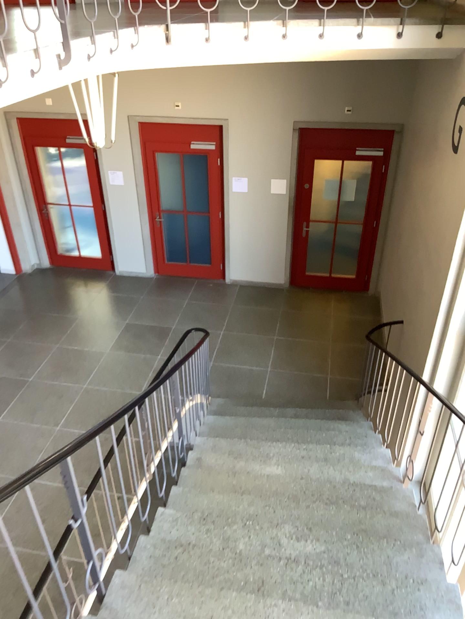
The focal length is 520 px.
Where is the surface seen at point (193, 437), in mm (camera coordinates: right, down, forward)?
(-308, 1103, 4219)

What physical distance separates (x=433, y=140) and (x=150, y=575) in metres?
4.17

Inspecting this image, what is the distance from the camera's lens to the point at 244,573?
2.51 meters

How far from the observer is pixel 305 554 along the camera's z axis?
2.73 meters

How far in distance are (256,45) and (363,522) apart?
3.40 meters

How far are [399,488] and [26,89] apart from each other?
3.37 metres

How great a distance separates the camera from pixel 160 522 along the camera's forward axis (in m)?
3.03

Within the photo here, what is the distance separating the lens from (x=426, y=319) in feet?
14.2

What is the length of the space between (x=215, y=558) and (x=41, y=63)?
106 inches

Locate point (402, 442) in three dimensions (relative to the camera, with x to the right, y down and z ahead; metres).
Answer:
(1.33, 1.09, 4.02)

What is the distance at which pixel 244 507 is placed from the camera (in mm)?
3236

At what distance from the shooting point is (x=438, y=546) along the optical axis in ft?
9.37

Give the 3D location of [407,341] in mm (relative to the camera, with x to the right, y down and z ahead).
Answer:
(1648, 359, 4855)

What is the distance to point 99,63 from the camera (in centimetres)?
323

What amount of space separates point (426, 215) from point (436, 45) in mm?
1421

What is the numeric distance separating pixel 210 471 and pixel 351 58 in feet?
10.9

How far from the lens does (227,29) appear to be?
12.5 ft

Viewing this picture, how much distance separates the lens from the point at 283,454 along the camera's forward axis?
4109 mm
